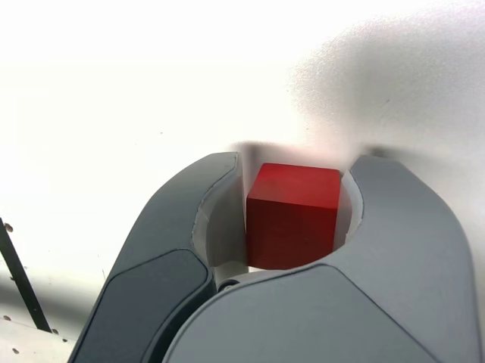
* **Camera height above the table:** 14.8 cm
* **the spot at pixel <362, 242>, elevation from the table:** 8.9 cm
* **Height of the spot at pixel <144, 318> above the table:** 11.3 cm
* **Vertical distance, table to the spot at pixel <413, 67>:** 0.0 cm
